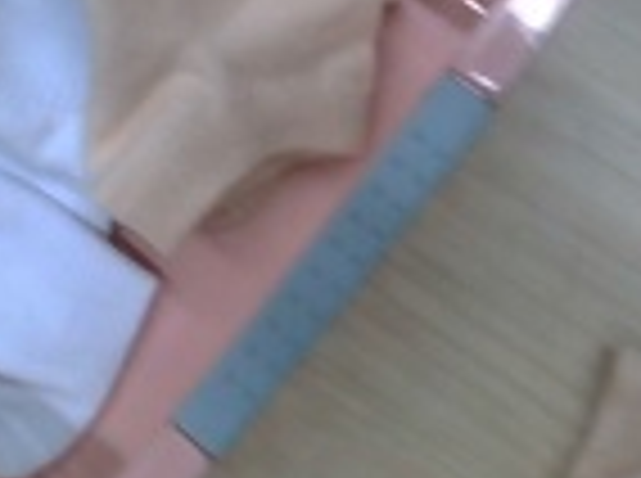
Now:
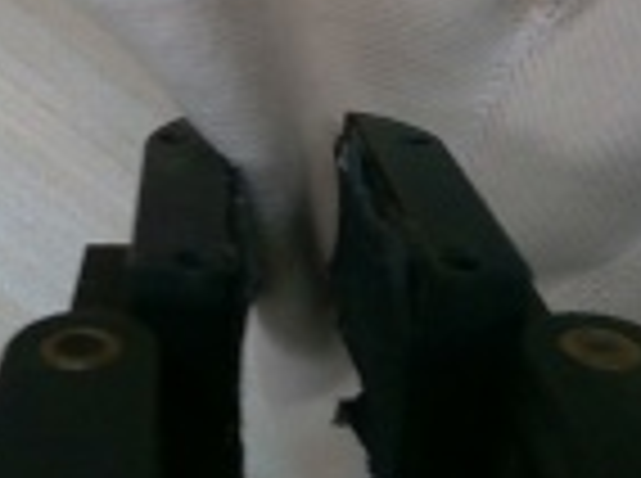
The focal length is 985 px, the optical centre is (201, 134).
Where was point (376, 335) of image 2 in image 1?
on the gripper
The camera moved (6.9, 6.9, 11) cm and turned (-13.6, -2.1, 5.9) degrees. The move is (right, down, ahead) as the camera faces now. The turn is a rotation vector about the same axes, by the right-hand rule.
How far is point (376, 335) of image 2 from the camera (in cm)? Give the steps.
Same point in image 1: it moves with the camera, so can't triangulate
Depth ~ 8.2 cm
